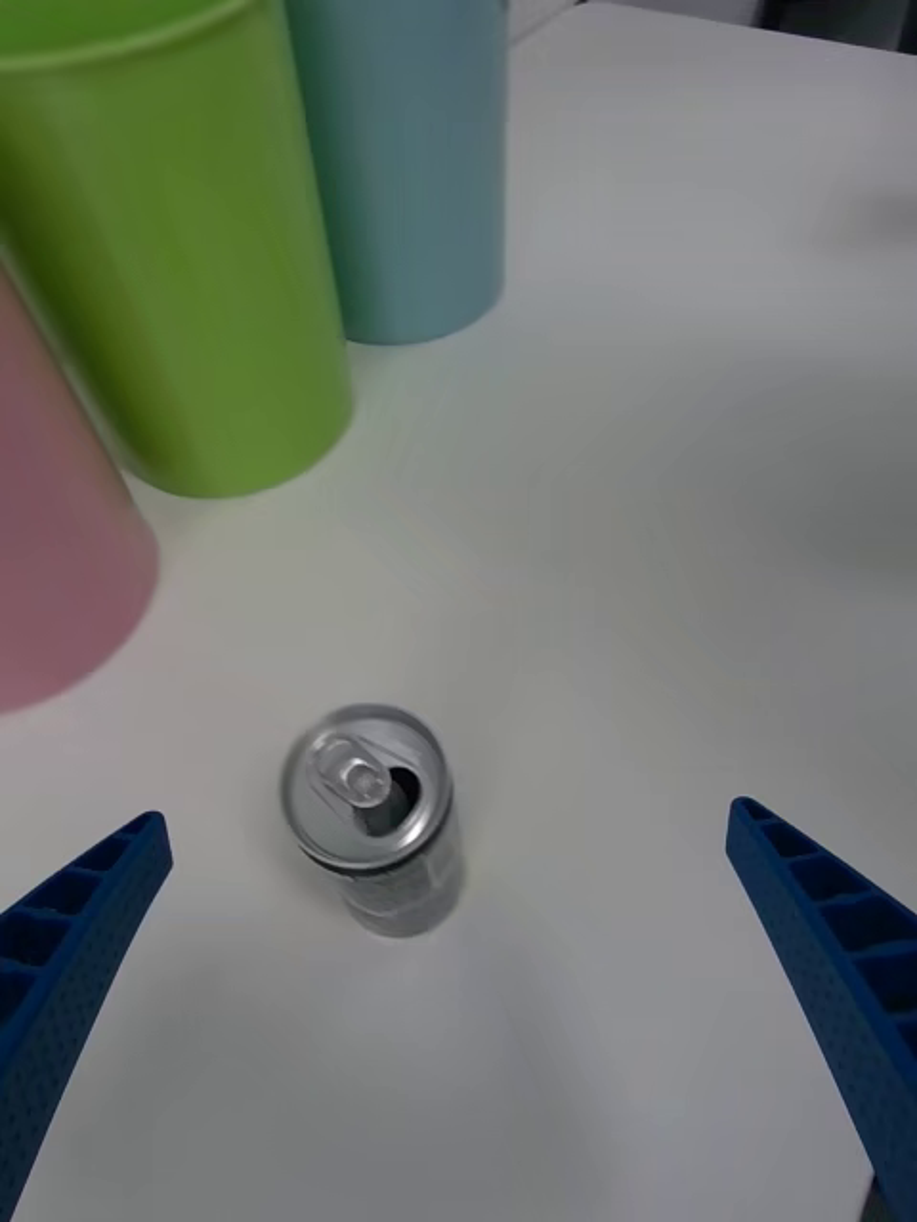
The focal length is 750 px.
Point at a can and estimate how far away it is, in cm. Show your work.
Position in the image: (373, 799)
Edges: (311, 856), (451, 786)
Span in pixels = √((451 - 311)² + (856 - 786)²) = 157 px
True span ≈ 4.6 cm
Distance from the camera = focal length × true span / span in pixels = 750 × 4.6 / 157 = 22.0 cm
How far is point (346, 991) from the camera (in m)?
0.28
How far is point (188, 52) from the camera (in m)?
0.26
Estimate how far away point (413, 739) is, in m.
0.23
